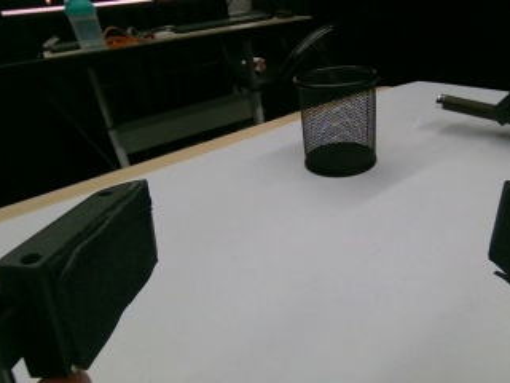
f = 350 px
| the cup at <337, 88> observed depth | 13.0in |
| length estimate for the cup at <337, 88> | 4.7in |
| the cup at <337, 88> width across | 3.1in |
